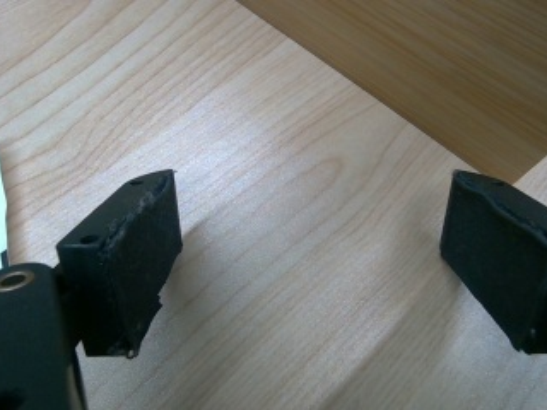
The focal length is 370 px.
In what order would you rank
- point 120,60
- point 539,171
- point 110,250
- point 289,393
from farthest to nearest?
1. point 120,60
2. point 539,171
3. point 289,393
4. point 110,250

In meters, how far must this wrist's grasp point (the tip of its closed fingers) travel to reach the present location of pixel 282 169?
0.009

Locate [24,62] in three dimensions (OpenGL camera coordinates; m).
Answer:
(-0.087, 0.050, -0.133)

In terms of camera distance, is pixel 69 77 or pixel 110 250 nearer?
pixel 110 250

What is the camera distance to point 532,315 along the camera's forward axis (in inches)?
2.42

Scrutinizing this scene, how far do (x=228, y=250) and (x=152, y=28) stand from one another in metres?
0.092

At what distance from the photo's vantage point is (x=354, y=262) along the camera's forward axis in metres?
0.099

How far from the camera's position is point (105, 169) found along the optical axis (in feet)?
0.372

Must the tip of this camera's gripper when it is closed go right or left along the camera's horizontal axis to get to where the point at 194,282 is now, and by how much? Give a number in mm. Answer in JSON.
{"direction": "left", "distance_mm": 30}

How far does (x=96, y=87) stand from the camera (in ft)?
0.415

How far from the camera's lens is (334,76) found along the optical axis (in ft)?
0.416

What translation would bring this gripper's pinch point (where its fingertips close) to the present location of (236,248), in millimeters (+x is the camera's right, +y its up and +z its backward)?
(-19, -16, 6)

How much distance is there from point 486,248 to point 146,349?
8.1 centimetres

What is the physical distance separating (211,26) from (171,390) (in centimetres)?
12.1

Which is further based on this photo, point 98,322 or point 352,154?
point 352,154

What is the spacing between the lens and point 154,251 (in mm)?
78

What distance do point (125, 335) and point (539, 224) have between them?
7.3cm

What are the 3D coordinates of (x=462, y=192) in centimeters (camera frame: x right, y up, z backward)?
(4.0, 0.3, -7.8)

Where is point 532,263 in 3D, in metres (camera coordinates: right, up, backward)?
(0.044, -0.010, -0.060)

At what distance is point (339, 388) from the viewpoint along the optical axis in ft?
0.284

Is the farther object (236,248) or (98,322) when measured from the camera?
(236,248)

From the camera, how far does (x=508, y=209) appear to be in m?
0.066

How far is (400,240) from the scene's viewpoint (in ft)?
0.334

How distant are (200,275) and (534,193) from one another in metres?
0.100

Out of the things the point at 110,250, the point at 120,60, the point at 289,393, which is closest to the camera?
the point at 110,250

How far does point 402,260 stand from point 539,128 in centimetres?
4.6

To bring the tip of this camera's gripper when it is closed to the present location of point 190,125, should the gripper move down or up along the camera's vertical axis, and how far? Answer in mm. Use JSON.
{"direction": "up", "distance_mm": 21}
